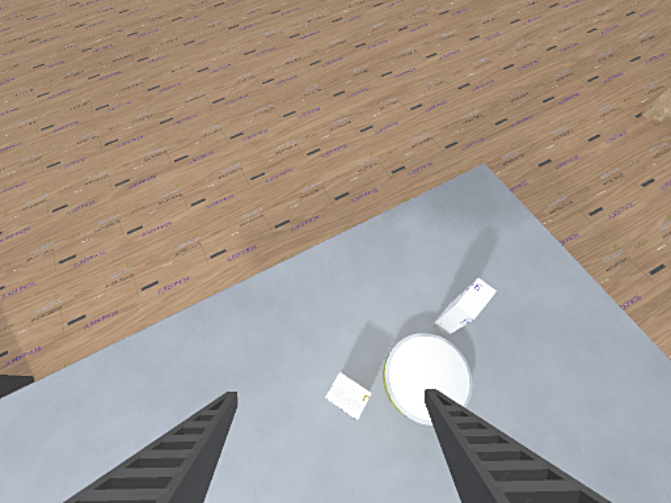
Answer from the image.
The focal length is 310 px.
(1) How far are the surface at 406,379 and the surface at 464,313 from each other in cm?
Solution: roughly 8.9 cm
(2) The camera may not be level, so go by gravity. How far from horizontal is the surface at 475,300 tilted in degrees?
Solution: roughly 0 degrees
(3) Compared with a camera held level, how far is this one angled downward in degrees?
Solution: roughly 65 degrees
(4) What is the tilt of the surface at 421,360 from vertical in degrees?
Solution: roughly 90 degrees
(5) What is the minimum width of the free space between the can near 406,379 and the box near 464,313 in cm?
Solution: roughly 1.1 cm
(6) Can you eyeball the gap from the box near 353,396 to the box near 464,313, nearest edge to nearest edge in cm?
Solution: roughly 10.4 cm
